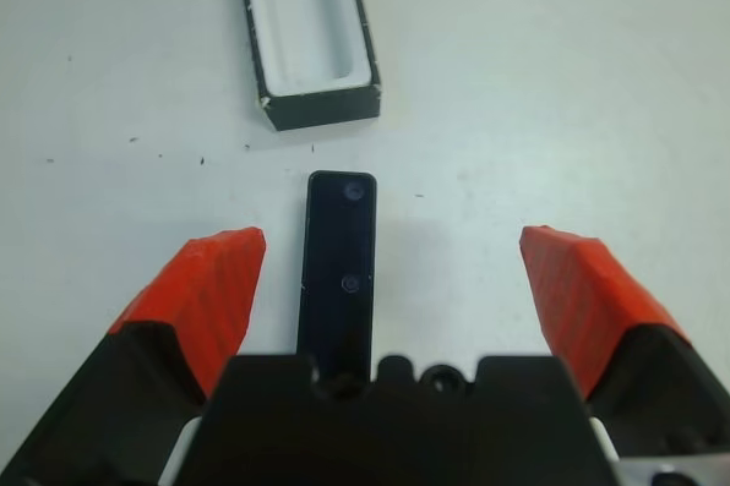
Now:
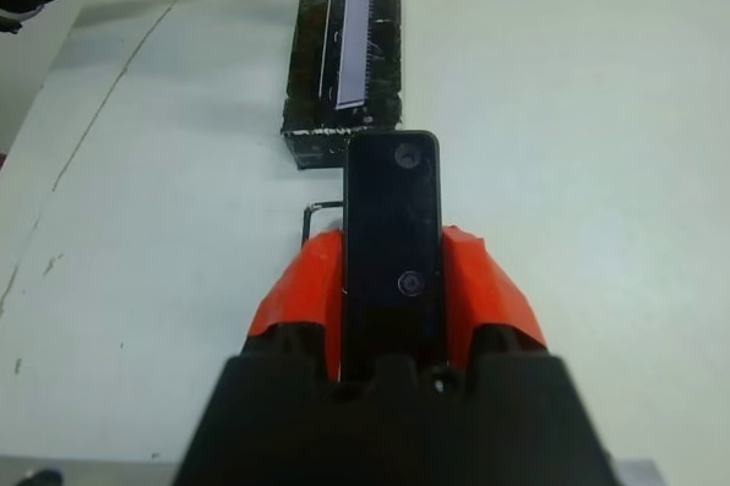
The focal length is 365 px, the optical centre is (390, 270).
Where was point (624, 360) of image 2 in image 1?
[521, 19]
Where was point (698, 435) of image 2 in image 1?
[576, 63]
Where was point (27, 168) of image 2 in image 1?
out of view
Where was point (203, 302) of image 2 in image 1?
[149, 16]
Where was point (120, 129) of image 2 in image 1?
out of view
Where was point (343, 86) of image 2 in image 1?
out of view
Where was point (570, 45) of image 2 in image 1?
out of view
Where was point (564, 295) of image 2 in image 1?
out of view
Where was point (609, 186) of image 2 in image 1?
out of view
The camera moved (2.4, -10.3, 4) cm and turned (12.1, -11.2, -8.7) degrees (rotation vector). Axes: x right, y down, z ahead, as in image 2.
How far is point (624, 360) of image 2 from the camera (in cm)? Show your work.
Same point in image 1: (521, 19)
Lens distortion: small
Without the rotation = (521, 19) rotated by (-12.1, 11.2, 8.7) degrees = (620, 128)
Parallax in y = 128 - 360 = -232 px
Pixels from centre = 128 - 270 = -142 px
Depth = (focal length × move down - pixels from centre × move ahead) / parallax = (365 × (-10.3) - (-142) × 4) / (-232) = (-3759.5 - (-568)) / (-232) = -3191.5 / (-232) = 13.8 cm
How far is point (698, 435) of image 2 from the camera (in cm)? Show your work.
Same point in image 1: (576, 63)
Lens distortion: small
Without the rotation = (576, 63) rotated by (-12.1, 11.2, 8.7) degrees = (681, 171)
Parallax in y = 171 - 435 = -264 px
Pixels from centre = 171 - 270 = -99 px
Depth = (focal length × move down - pixels from centre × move ahead) / parallax = (365 × (-10.3) - (-99) × 4) / (-264) = (-3759.5 - (-396)) / (-264) = -3363.5 / (-264) = 12.7 cm
